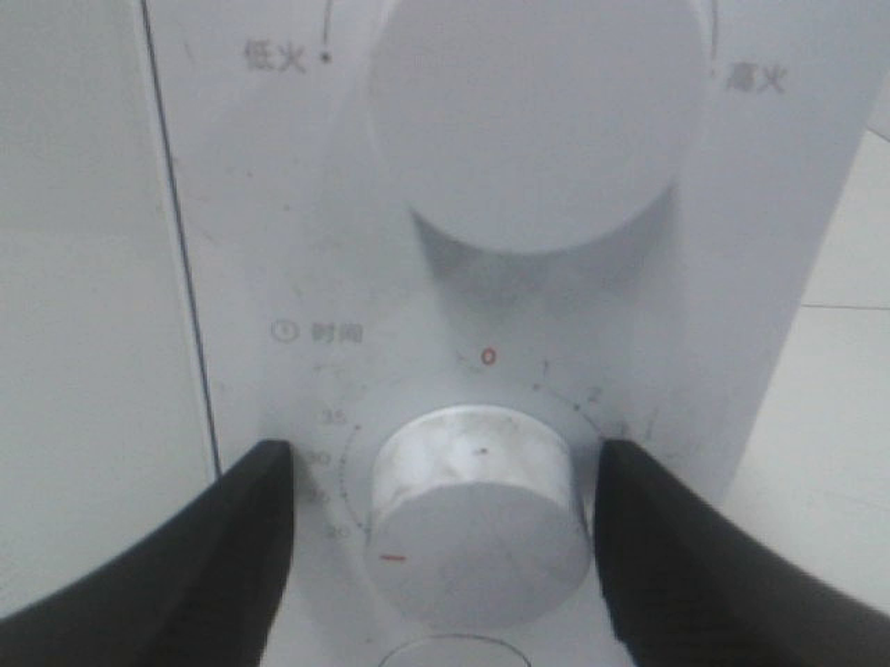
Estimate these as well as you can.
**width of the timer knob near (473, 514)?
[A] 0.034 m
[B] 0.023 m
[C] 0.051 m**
A

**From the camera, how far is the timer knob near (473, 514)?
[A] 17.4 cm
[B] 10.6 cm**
B

